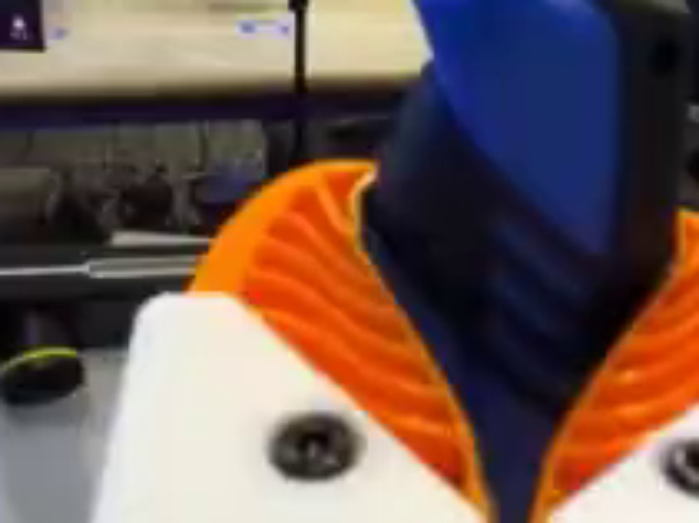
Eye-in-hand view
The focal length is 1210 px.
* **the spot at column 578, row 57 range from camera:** 16.2 cm.
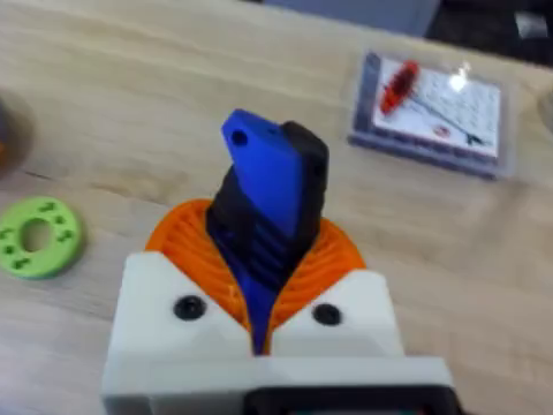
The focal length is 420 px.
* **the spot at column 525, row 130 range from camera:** 61.6 cm.
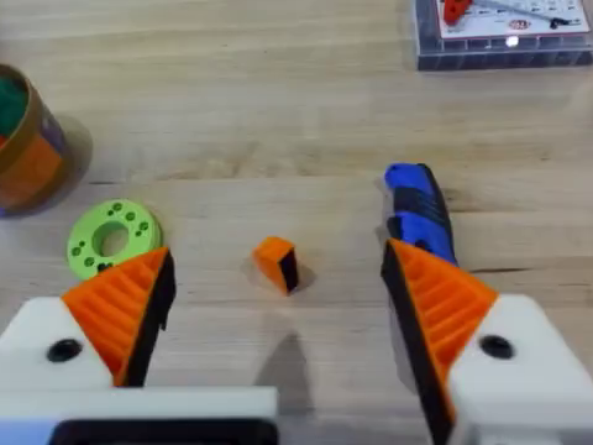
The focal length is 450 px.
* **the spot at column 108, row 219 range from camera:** 44.2 cm.
